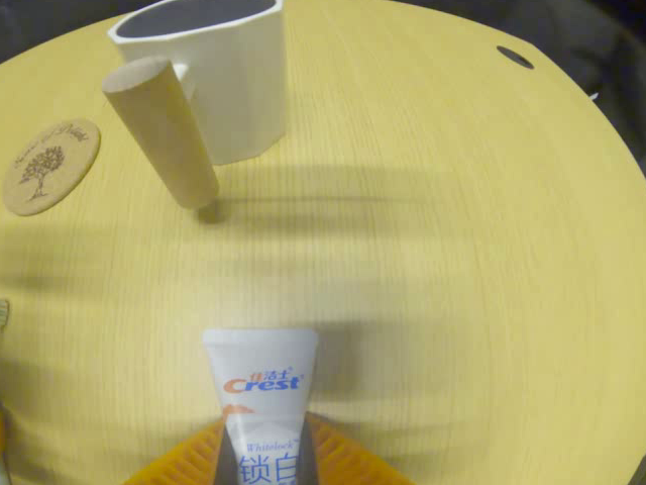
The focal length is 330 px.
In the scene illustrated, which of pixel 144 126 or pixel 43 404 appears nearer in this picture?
pixel 144 126

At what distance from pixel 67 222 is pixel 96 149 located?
0.060 metres

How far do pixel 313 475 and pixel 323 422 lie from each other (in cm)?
4.0

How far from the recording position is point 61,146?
0.534 feet

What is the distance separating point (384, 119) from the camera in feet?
0.645

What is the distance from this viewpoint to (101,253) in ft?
0.475

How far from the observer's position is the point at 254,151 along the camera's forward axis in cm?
17.2

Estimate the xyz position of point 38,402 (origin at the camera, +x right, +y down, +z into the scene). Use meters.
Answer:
(-0.159, 0.097, 0.106)

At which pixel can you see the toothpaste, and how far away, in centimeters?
(261, 395), 11.5 centimeters

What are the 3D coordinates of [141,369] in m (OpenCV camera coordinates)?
(-0.086, 0.068, 0.126)

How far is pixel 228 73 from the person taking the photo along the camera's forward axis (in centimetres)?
11.5

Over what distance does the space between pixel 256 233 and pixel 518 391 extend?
0.177 metres

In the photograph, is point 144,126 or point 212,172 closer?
point 144,126

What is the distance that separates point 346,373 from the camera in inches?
5.39

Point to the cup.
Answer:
(224,73)

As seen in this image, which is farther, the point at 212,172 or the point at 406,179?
the point at 406,179

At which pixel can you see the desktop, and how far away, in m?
[475, 276], 0.162 m

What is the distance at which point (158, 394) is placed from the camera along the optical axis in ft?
0.403

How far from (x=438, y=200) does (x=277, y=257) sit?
98 mm

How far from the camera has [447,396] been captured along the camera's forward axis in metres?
0.137
